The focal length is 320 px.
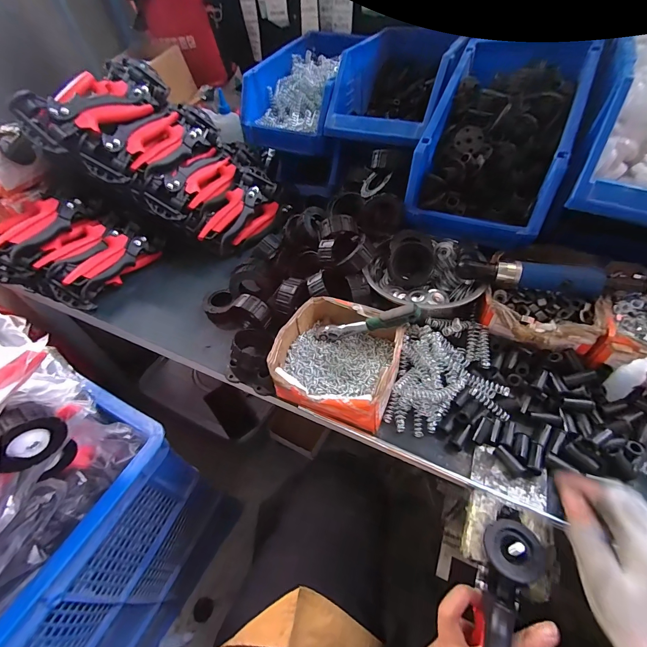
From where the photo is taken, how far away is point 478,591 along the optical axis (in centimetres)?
30.1

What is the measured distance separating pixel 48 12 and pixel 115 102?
3.184 ft

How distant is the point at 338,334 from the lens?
0.47 meters

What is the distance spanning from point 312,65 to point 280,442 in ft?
3.29

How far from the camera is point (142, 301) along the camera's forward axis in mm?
623

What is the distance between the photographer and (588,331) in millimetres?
393

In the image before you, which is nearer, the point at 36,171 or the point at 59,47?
the point at 36,171

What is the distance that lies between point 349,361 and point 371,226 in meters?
0.23

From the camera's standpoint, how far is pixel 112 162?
571 millimetres

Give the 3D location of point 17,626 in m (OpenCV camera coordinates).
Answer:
(-0.367, 0.363, 0.380)

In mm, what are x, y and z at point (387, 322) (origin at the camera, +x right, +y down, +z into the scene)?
(82, -1, 416)

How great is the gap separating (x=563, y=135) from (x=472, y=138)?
0.385ft

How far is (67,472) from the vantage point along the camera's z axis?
0.48m

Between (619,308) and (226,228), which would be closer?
(619,308)

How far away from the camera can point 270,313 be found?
0.50 metres

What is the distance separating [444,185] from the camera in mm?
496

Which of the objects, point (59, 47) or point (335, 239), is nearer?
point (335, 239)

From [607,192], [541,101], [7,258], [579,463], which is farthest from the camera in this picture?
[7,258]

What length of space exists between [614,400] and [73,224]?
90.2cm

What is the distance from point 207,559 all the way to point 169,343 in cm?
61.3

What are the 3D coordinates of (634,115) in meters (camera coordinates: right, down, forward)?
(0.398, -0.265, 0.414)

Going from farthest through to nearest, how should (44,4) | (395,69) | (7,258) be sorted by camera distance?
1. (44,4)
2. (395,69)
3. (7,258)

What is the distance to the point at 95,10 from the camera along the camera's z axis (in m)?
1.19
